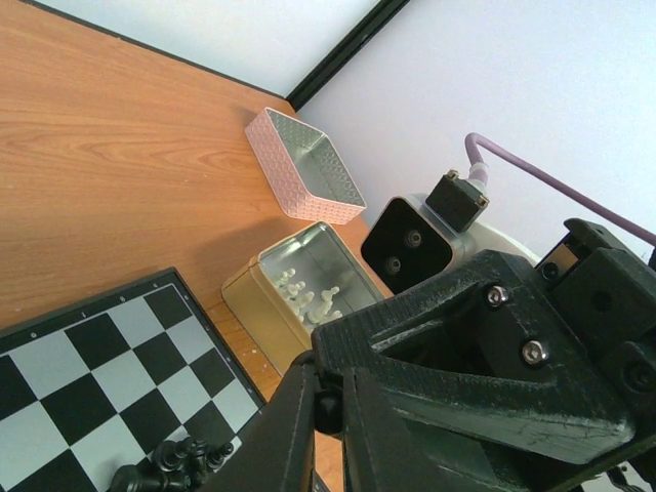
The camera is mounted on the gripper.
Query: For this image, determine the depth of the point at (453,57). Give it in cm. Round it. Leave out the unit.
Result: 73
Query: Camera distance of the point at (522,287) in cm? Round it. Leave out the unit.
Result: 13
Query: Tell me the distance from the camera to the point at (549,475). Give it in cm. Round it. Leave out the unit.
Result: 12
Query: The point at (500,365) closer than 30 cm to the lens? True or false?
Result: True.
